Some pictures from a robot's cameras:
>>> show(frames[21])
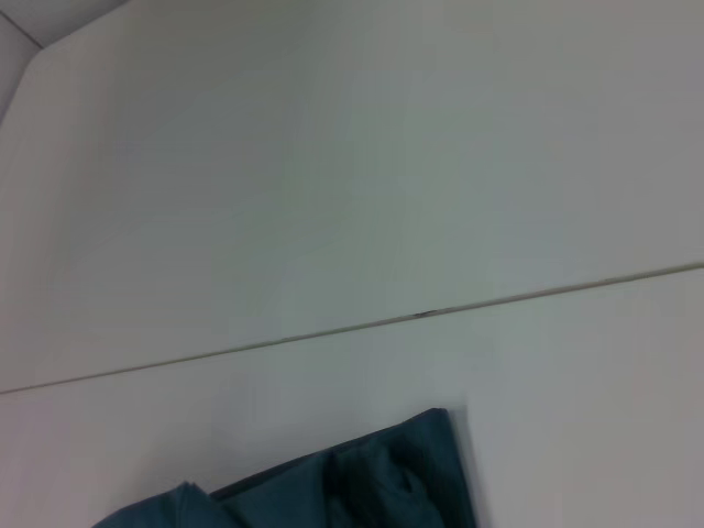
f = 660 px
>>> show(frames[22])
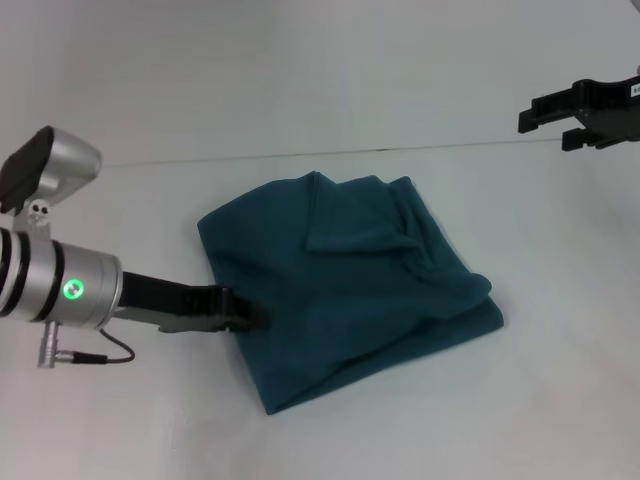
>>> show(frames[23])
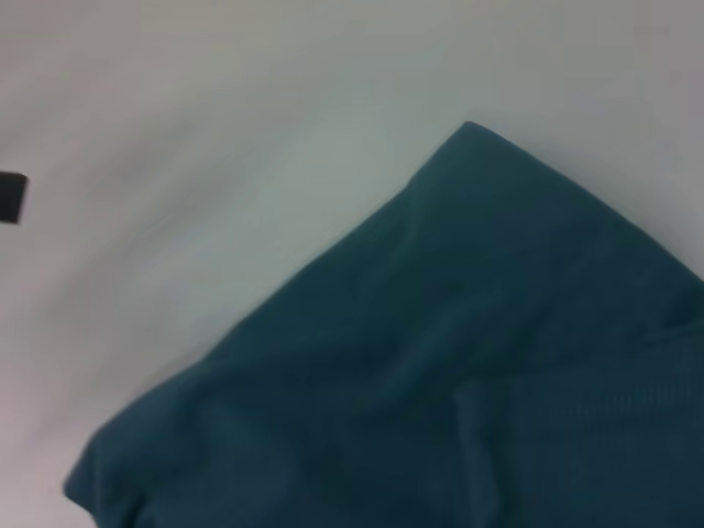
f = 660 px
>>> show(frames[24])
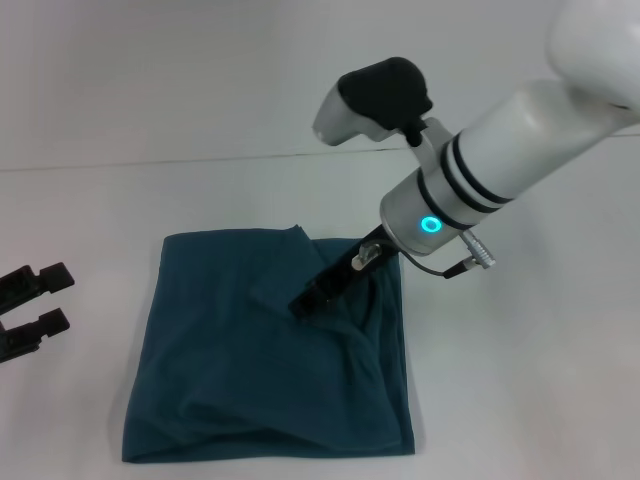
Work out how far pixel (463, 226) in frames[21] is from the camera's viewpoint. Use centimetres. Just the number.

45.6

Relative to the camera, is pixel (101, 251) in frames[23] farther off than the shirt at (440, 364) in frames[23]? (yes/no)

Yes

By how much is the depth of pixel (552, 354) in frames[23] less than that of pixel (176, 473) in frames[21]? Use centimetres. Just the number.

20.9

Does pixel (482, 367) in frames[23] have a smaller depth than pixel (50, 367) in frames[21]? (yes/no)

Yes

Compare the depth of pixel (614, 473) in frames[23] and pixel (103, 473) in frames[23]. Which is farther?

pixel (103, 473) in frames[23]

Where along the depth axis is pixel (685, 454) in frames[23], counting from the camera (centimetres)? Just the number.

24.3

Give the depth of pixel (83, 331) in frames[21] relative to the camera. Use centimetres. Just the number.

63.6

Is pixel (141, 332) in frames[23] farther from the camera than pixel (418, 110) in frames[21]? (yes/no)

No

